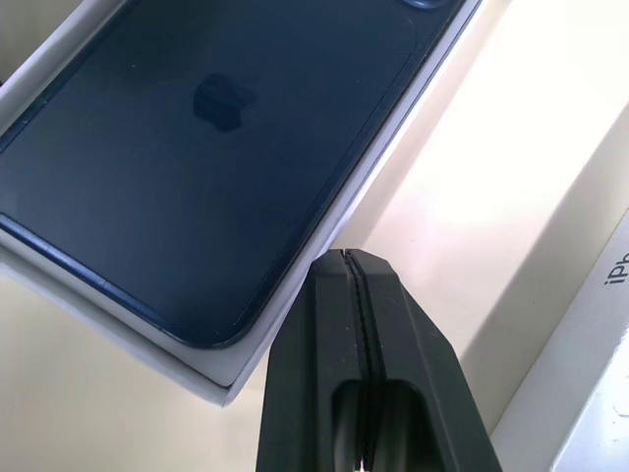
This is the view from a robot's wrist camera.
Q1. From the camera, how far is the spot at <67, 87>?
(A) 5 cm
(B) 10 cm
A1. B

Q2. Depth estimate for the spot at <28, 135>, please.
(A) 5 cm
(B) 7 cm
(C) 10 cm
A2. C

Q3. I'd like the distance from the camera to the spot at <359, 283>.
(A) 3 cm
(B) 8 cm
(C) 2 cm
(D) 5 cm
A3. B

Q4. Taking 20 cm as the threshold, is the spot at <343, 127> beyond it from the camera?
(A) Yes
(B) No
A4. B

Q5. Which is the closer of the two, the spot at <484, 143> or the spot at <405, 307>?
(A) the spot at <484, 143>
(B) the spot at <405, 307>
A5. B

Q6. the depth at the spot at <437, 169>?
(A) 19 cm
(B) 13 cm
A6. B

